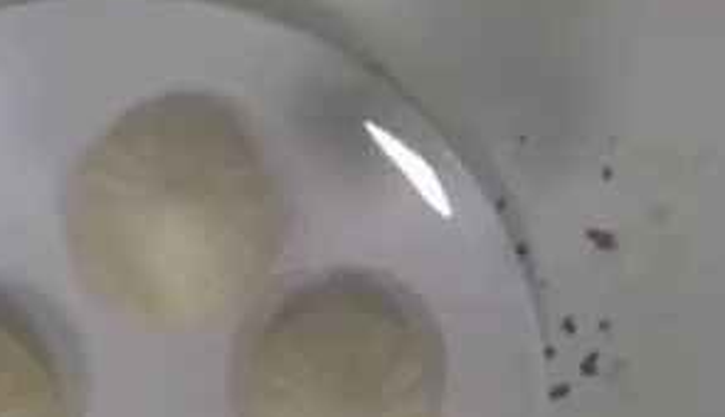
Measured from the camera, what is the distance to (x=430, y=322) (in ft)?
1.11

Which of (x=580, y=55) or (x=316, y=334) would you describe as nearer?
(x=316, y=334)

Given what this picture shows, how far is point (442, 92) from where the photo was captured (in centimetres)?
35.6

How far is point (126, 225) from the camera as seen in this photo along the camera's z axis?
30.4 cm

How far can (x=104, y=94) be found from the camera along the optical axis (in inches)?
11.73

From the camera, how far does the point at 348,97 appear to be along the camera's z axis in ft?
1.06

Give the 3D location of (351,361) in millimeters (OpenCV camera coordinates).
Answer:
(-5, 63, 328)

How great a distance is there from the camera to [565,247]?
36.6 centimetres

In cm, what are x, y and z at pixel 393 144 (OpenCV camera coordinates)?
(1.2, -2.5, 32.9)

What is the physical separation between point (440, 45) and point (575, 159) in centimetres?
8.0

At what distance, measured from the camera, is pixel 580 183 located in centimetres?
37.0

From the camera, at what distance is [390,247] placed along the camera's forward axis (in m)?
0.33

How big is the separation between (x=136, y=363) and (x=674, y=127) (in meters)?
0.26

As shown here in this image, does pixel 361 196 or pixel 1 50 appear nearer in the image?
pixel 1 50

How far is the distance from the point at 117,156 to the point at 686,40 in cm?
26.5

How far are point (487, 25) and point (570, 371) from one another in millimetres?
157

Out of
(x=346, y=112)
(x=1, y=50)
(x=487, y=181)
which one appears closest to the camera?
(x=1, y=50)

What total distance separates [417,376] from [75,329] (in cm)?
13.9

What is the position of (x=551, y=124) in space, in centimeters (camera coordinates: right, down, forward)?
(8.3, -3.7, 36.9)

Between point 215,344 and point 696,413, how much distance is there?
0.23 m

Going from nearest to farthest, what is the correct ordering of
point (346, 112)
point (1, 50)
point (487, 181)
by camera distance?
point (1, 50) → point (346, 112) → point (487, 181)

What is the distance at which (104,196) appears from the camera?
30.1 cm

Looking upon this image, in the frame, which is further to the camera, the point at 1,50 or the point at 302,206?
the point at 302,206
